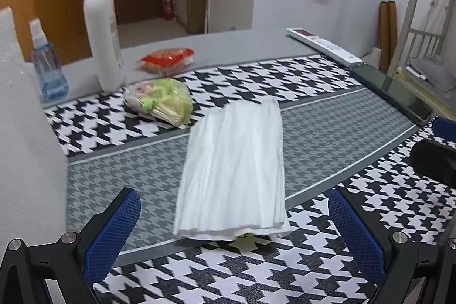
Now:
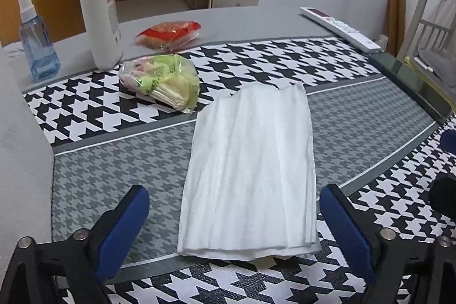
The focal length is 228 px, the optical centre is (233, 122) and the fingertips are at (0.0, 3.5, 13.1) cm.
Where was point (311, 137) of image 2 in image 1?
[282, 141]
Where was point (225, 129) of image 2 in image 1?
[213, 138]
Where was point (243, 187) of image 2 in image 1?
[226, 181]
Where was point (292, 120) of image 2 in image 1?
[267, 128]
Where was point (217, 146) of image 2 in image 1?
[205, 151]
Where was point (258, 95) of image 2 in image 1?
[239, 109]
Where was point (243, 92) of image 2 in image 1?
[228, 107]
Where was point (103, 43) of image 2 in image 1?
[108, 68]
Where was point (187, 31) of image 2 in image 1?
[182, 57]
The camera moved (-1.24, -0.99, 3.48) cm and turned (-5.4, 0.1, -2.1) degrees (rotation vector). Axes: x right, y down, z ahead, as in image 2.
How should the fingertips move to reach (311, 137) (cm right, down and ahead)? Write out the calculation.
Same point in image 1: (282, 141)
Lens distortion: small
Corrected for the turn = (282, 141) rotated by (5.4, -0.1, 2.1) degrees = (281, 121)
Parallax in x = 281 - 311 = -30 px
Pixels from centre = 281 - 233 = 48 px
Depth = (focal length * move right - pixels from centre * move ahead) / parallax = (228 * (-1.24) - 48 * 3.48) / (-30) = (-282.72 - 167.04) / (-30) = -449.76 / (-30) = 15.0 cm
Right of the camera ~ 5.3 cm
Down from the camera ~ 1.0 cm
From the fingertips = (right, down, depth) - fingertips = (5.3, 1.0, 15.0) - (0.0, 3.5, 13.1) = (5.3, -2.5, 1.9) cm
Would the fingertips close on that exact spot? no
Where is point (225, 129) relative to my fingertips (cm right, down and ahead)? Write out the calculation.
Same point in image 1: (213, 138)
Lens distortion: small
Corrected for the turn = (213, 138) rotated by (5.4, -0.1, 2.1) degrees = (212, 116)
Parallax in x = 212 - 225 = -13 px
Pixels from centre = 212 - 233 = -21 px
Depth = (focal length * move right - pixels from centre * move ahead) / parallax = (228 * (-1.24) - (-21) * 3.48) / (-13) = (-282.72 - (-73.08)) / (-13) = -209.64 / (-13) = 16.1 cm
Right of the camera = (x - centre x) * depth / focal length = (225 - 233) * 16.1 / 228 = -0.6 cm
Down from the camera = (y - centre y) * depth / focal length = (129 - 122) * 16.1 / 228 = 0.5 cm
From the fingertips = (right, down, depth) - fingertips = (-0.6, 0.5, 16.1) - (0.0, 3.5, 13.1) = (-0.6, -3.0, 3.0) cm
Would the fingertips close on that exact spot? no
